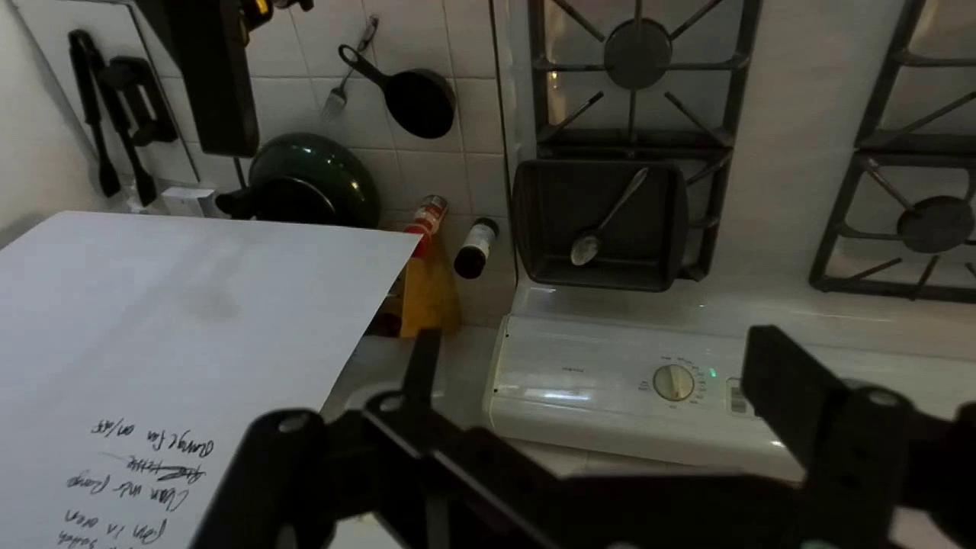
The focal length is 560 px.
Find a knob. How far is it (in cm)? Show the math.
Pixel: (672, 376)
Endpoints: (655, 389), (692, 376)
Size in the image = √((692 - 655)² + (389 - 376)²) = 39 px
Actual size ≈ 5.7 cm
Depth = focal length · actual size / size in the image = 560 · 5.7 / 39 = 81.8 cm
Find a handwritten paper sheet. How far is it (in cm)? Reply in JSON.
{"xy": [184, 321], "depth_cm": 63.8}
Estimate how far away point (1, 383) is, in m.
0.588
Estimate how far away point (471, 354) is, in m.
1.023
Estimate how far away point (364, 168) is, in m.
0.887
